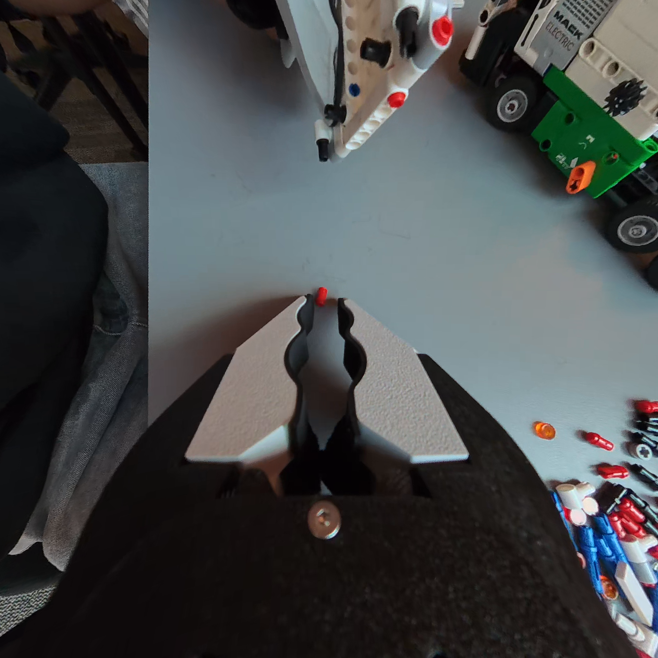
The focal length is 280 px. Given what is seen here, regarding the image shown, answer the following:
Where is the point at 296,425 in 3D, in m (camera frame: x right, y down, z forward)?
(-0.008, 0.025, 0.072)

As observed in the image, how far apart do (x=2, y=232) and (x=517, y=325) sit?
0.357m

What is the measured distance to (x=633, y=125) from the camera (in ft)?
0.445

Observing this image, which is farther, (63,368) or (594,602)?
(63,368)

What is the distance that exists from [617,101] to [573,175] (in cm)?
3.9

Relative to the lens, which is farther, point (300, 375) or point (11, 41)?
point (11, 41)

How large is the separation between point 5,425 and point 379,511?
0.298 meters

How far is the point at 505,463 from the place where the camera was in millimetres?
62

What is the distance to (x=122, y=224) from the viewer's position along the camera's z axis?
30.3 centimetres

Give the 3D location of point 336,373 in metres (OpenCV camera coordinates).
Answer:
(0.004, 0.024, 0.146)

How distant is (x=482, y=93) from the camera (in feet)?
0.662

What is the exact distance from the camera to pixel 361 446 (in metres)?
0.071

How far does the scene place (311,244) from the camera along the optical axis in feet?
0.543

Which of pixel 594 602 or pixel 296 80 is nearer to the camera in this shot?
pixel 594 602

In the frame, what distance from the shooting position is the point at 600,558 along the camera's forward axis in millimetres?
124

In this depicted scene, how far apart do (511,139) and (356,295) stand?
161mm

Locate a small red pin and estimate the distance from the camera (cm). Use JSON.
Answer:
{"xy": [321, 296], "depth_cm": 15.3}

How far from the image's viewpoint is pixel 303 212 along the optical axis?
0.171 m
